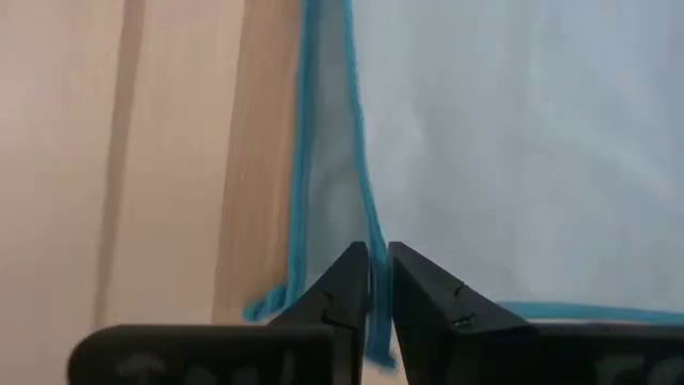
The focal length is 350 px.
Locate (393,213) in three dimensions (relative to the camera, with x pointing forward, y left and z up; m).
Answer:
(0.142, -0.020, -0.008)

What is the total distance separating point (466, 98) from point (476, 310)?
10.5 centimetres

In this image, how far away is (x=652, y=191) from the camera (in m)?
0.158

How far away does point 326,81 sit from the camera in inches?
5.40

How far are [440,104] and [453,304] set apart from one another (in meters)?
0.099

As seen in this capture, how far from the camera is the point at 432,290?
0.073 metres

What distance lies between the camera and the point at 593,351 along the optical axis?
3.5cm

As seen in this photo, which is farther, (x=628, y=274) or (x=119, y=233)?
(x=628, y=274)

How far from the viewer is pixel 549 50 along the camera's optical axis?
149 millimetres

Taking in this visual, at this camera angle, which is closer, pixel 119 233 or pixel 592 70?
pixel 119 233

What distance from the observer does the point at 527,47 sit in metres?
0.148

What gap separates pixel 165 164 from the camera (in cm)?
13.0

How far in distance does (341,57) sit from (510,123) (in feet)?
0.251

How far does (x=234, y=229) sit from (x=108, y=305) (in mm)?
54

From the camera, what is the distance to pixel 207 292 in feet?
0.434

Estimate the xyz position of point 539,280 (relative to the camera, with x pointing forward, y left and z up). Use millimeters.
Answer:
(152, -86, -38)
